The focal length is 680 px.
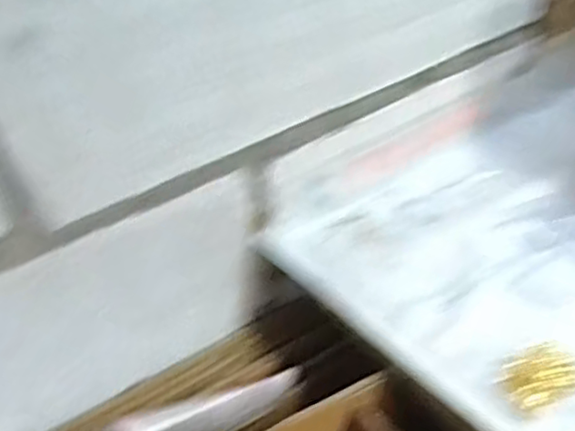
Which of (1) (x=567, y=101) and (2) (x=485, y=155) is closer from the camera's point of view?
(2) (x=485, y=155)

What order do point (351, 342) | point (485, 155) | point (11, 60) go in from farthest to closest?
point (485, 155), point (351, 342), point (11, 60)

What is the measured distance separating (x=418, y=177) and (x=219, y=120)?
10.37 inches

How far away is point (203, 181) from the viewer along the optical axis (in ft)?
2.040

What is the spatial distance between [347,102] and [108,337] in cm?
31.6

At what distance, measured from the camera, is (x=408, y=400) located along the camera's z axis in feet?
1.852

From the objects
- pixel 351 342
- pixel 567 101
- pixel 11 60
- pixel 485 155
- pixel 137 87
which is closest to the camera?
pixel 11 60

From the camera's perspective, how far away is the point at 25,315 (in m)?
0.589

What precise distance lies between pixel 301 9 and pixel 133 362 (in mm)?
364

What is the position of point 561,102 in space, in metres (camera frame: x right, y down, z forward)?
(0.357, -0.147, 0.864)

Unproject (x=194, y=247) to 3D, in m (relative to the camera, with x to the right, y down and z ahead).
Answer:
(-0.085, 0.030, 0.646)

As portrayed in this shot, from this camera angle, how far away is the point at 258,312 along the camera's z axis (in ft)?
2.434

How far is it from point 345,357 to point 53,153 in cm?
34.0

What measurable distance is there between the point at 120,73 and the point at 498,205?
0.392 metres

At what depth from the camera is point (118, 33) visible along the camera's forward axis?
0.521 meters

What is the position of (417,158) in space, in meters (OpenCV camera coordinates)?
(0.147, -0.065, 0.765)

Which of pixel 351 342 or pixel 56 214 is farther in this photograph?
pixel 351 342

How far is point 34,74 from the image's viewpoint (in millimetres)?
502

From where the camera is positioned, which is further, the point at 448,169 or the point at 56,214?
the point at 448,169

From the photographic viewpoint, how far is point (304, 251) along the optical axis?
676 mm

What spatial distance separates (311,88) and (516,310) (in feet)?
0.909

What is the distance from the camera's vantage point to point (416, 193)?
2.446 ft

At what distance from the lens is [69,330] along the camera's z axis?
0.620 metres
